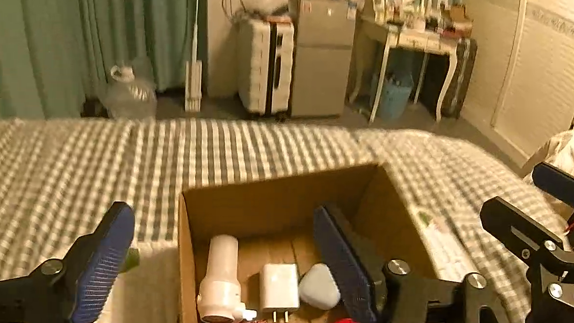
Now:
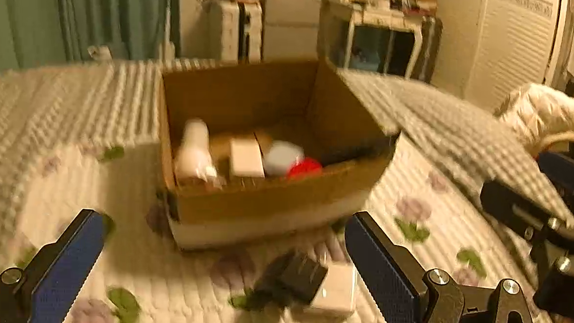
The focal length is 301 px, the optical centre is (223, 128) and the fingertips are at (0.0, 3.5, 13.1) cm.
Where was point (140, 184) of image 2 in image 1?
[159, 305]
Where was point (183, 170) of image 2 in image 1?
[207, 307]
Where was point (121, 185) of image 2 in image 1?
[138, 306]
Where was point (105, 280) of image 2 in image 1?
out of view
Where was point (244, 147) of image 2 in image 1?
[279, 274]
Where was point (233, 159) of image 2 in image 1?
[266, 290]
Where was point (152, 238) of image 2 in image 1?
out of view
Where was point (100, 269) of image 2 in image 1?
out of view
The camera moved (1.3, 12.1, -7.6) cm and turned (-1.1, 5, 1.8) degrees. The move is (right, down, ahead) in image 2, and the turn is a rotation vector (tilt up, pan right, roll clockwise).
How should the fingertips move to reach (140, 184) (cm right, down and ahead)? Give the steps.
Same point in image 1: (159, 305)
Lens distortion: too large to triangulate
Estimated depth ≈ 34.7 cm
Right of the camera ≈ -9.9 cm
Down from the camera ≈ 6.7 cm
Offset = (right, down, depth) − fingertips = (-9.9, 6.7, 34.7) − (0.0, 3.5, 13.1) = (-9.9, 3.2, 21.6) cm
Between the fingers? no
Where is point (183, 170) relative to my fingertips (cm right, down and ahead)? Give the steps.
Same point in image 1: (207, 307)
Lens distortion: too large to triangulate
Estimated depth ≈ 32.8 cm
Right of the camera = (x − centre x) × depth / focal length = (183 − 223) × 32.8 / 301 = -4.4 cm
Down from the camera = (y − centre y) × depth / focal length = (170 − 128) × 32.8 / 301 = 4.6 cm
Offset = (right, down, depth) − fingertips = (-4.4, 4.6, 32.8) − (0.0, 3.5, 13.1) = (-4.4, 1.1, 19.7) cm
Between the fingers? no
